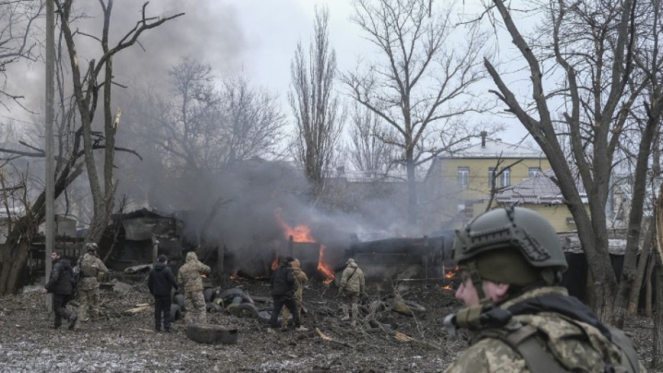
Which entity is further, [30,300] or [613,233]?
[613,233]

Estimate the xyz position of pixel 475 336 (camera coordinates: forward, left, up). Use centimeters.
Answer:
(214, -48, -50)

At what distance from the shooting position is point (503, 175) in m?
52.3

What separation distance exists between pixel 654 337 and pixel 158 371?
23.1 ft

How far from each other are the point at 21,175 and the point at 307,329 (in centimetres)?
904

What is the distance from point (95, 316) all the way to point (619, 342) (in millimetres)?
13023

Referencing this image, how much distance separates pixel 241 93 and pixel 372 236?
1125 cm

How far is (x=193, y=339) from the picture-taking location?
38.8 ft

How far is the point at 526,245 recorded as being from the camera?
2.20 m

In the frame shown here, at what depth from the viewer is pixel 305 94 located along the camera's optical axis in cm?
3412

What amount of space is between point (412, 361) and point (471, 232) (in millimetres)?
8355

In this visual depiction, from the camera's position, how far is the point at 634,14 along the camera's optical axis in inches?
316

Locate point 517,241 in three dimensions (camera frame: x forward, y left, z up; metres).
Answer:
(2.20, -0.63, -0.19)

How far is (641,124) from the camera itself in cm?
1155

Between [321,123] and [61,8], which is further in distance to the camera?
[321,123]

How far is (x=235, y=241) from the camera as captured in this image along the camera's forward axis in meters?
24.4

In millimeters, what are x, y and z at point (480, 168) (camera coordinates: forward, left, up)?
(53125, -12277, 1444)

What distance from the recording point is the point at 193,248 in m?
23.4

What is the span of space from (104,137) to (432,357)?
11.1 metres

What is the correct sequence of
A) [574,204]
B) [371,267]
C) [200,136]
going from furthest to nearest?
[200,136] > [371,267] > [574,204]

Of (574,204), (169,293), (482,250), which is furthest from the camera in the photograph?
(169,293)

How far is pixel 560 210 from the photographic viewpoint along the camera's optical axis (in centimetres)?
4478

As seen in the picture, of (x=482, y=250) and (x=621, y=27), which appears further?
(x=621, y=27)
